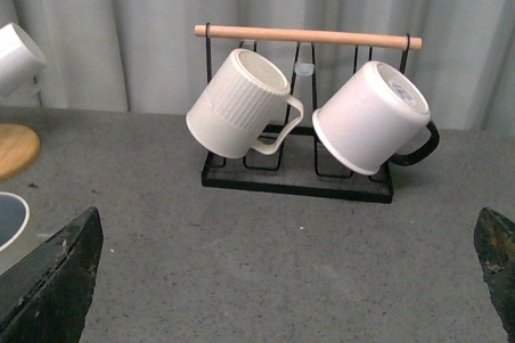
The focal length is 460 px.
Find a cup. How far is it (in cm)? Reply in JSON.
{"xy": [247, 91], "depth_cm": 45.8}
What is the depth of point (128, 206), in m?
0.515
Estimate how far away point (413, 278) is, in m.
0.429
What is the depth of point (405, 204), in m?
0.518
